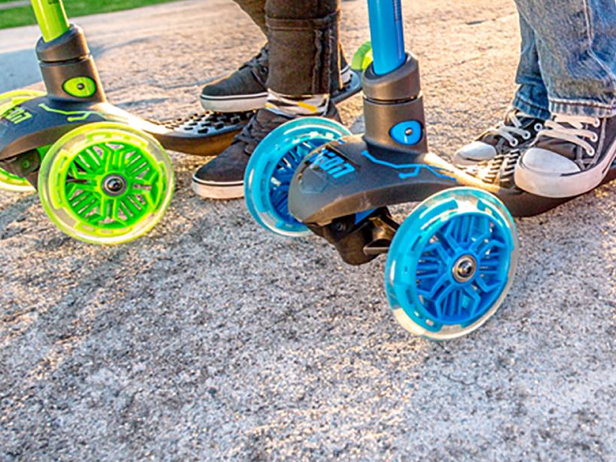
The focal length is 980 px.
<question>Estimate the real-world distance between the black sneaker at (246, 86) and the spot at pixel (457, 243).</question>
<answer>44.6 cm</answer>
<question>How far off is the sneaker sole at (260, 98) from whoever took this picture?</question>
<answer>119.5 cm</answer>
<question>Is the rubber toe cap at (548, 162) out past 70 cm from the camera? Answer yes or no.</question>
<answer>yes</answer>
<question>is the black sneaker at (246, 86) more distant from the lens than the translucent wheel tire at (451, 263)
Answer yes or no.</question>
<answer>yes</answer>
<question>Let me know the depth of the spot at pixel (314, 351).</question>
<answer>82.7 cm</answer>
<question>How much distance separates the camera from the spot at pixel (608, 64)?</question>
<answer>96.0 cm</answer>
